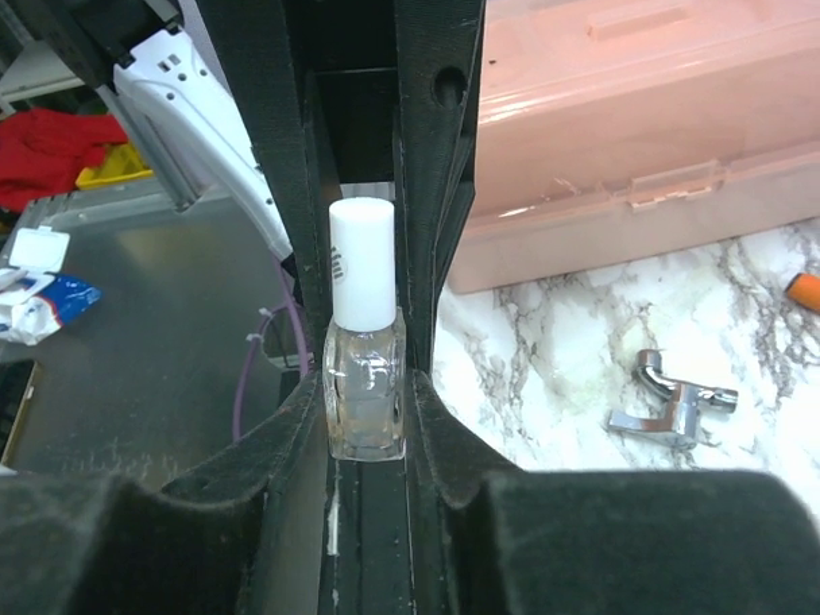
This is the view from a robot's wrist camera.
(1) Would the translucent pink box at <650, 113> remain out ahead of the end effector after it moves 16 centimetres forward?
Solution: yes
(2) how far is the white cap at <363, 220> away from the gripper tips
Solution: 4.9 centimetres
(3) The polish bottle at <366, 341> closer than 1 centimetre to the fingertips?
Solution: no
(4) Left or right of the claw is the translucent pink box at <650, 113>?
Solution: right
